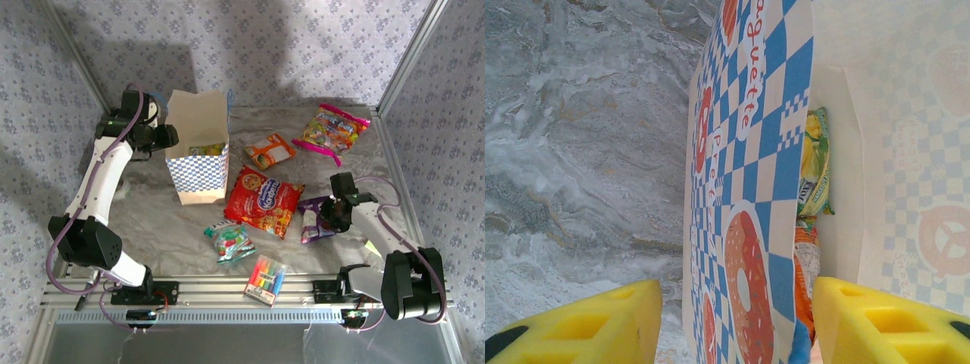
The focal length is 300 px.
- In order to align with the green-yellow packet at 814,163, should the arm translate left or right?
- right
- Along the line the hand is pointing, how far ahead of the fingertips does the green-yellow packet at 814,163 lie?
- 0.241 m
